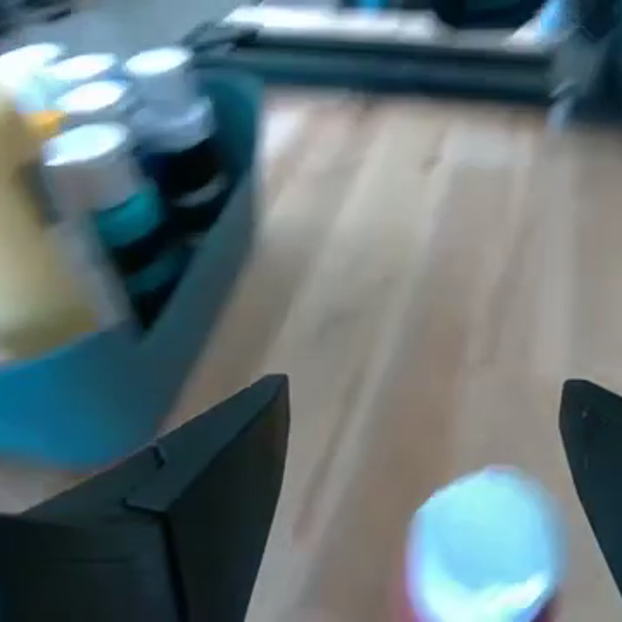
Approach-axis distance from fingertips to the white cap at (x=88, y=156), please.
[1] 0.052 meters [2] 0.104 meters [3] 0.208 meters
2
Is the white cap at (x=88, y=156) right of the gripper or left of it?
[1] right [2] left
2
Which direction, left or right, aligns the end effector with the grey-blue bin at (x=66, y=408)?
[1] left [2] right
1
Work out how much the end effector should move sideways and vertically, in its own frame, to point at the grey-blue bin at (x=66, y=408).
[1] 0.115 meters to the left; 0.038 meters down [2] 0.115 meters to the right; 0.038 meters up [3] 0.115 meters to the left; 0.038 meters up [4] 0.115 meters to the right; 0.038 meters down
1
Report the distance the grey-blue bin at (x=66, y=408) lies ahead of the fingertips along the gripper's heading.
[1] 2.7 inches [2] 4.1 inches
1
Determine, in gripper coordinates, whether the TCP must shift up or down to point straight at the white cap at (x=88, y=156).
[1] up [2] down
1
